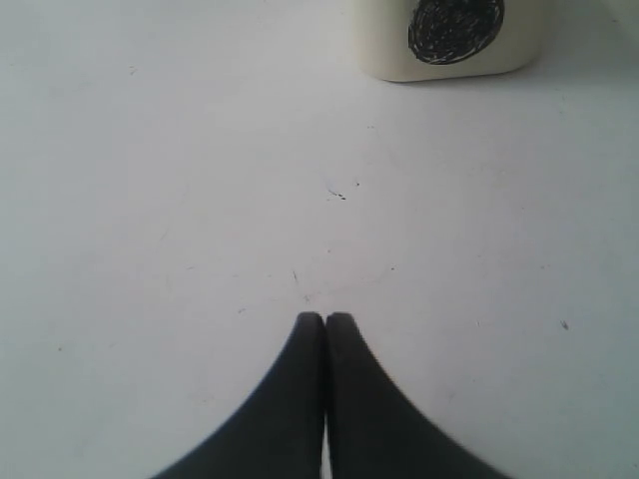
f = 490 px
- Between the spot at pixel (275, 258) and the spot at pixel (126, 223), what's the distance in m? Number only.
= 0.105
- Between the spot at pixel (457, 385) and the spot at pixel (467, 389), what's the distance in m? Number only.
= 0.005
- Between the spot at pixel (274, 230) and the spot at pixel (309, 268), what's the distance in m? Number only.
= 0.039
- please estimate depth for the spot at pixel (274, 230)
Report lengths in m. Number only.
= 0.306
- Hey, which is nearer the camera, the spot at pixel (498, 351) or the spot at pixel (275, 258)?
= spot at pixel (498, 351)
